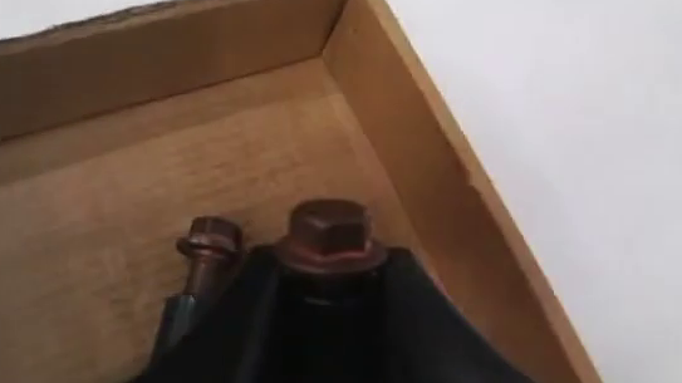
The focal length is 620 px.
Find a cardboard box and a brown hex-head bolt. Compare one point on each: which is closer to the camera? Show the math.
Cardboard box: at (78, 141), depth ≈ 19.5 cm
Brown hex-head bolt: at (329, 239), depth ≈ 10.0 cm
Compare the depths: 10.0 < 19.5
Closer: brown hex-head bolt
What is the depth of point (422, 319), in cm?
8.9
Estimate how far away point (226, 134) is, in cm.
20.6
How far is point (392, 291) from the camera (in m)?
0.10
